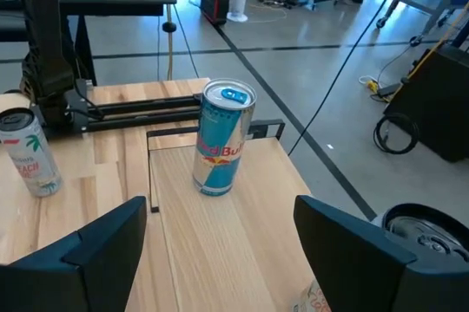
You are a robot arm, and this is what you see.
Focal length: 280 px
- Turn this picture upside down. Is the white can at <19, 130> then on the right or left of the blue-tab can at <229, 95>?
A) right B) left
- A
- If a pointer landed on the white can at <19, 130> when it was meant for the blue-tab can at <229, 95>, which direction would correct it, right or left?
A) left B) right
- B
